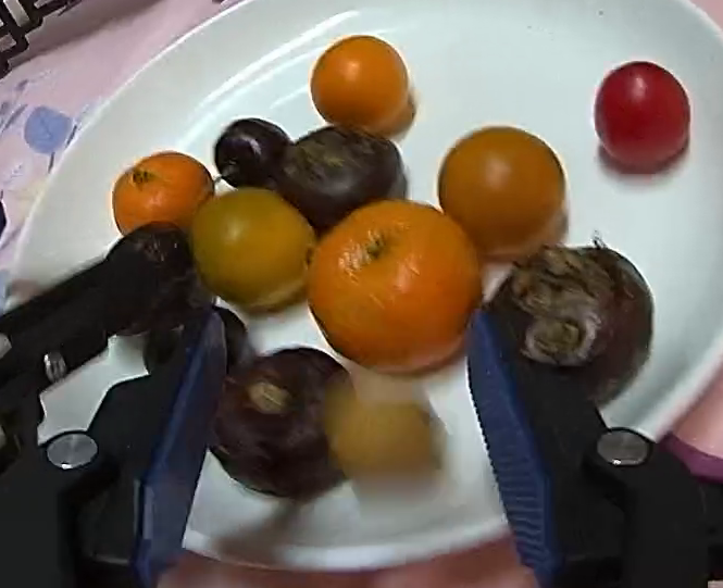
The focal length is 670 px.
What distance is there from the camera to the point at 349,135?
21.5 centimetres

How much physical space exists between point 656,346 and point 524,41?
0.476ft

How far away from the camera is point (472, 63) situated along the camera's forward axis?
0.822 feet

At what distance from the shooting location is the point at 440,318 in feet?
0.535

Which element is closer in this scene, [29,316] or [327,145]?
[29,316]

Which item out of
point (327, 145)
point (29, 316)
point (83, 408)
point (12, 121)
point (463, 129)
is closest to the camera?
point (29, 316)

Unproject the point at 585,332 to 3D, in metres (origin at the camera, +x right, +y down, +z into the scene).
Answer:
(0.050, 0.010, 0.145)

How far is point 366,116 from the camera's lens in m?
0.227

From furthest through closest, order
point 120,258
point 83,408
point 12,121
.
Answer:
point 12,121
point 83,408
point 120,258

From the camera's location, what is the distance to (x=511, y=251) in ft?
0.593

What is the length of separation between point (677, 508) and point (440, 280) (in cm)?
9.8

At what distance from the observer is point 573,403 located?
0.098m

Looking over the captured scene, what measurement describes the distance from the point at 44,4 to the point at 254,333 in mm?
325

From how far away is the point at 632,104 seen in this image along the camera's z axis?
17.7 centimetres

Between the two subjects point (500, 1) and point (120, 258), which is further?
point (500, 1)

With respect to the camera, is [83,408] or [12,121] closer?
[83,408]

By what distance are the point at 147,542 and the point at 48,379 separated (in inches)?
2.52

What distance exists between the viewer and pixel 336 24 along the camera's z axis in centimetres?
28.1

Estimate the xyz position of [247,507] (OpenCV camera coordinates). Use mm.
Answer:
(-29, 56, 167)

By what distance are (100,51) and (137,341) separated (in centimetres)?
26.1

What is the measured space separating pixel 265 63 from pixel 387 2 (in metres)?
0.061

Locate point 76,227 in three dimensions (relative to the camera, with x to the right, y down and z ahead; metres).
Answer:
(-0.111, -0.023, 0.244)

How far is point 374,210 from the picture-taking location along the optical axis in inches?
6.84
